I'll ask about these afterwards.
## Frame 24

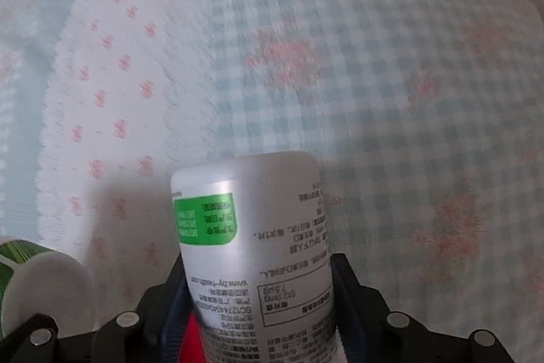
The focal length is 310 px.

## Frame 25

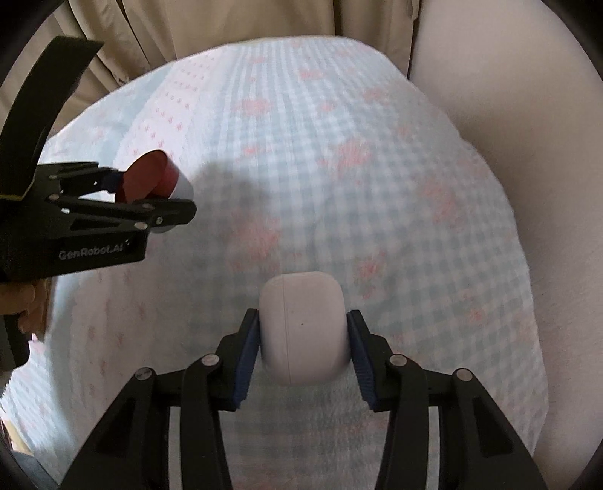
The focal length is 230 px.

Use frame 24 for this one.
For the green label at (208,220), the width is 0.013 metres.
